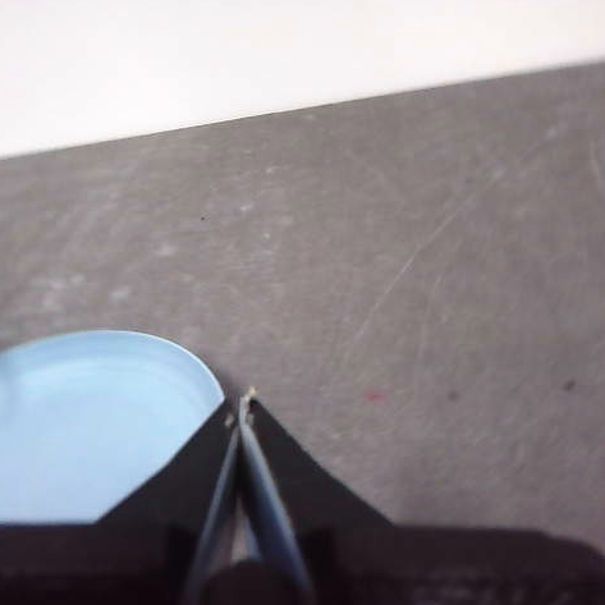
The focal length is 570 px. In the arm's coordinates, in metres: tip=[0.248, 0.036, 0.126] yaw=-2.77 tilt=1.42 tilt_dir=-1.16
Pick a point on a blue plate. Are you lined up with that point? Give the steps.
Blue plate: at (40, 432)
Where the gripper would land if lowered vertically: below the image
Gap right in the image ≈ -0.134 m
Gap up in the image ≈ 0.135 m
Image right, in the arm's axes = (cos(yaw), sin(yaw)) = (cos(-2.77), sin(-2.77)) = (-0.932, -0.363)
Image up, in the arm's axes = (-sin(yaw), cos(yaw)) = (0.363, -0.932)
Move = gap right × image right + gap up × image up = -0.134 × (-0.932, -0.363) + 0.135 × (0.363, -0.932) = (0.174, -0.077) m
New position = tip + move = (0.248, 0.036) + (0.174, -0.077) = (0.422, -0.041) m
Distance to move = √(0.174² + (-0.077)²) = 0.190 m
Lined up (within 0.02 m)? 0.190 ≥ 0.02, so no
